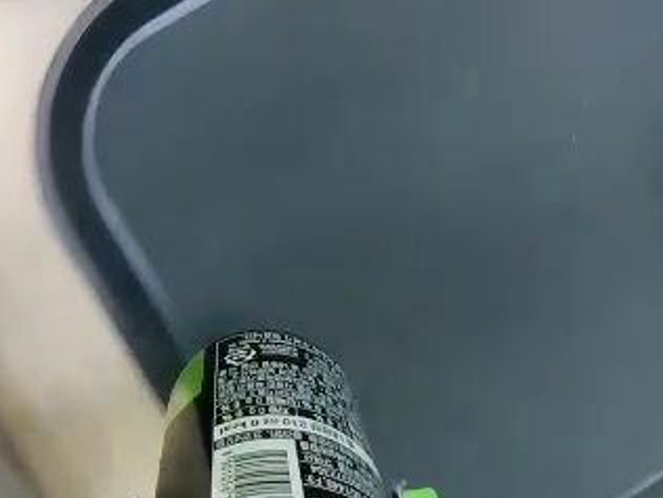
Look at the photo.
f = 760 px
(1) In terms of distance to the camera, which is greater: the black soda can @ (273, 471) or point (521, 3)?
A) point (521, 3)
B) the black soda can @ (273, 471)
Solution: A)
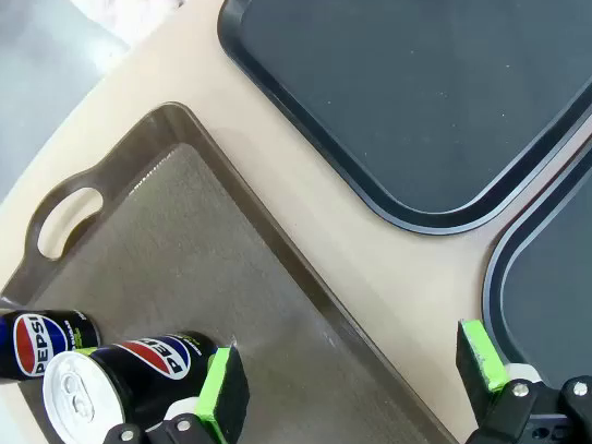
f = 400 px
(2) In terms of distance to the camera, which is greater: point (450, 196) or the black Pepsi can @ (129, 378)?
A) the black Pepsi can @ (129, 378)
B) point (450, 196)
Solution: B)
